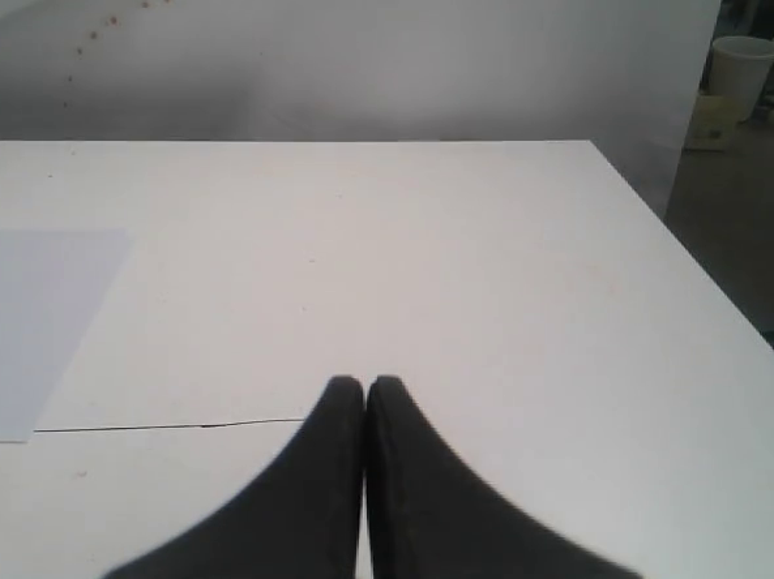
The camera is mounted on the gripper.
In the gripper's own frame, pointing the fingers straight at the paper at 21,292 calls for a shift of 23 cm to the left and 9 cm down.
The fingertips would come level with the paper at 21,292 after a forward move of 31 cm.
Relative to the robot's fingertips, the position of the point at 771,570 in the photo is lower.
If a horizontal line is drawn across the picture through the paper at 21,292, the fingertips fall below it.
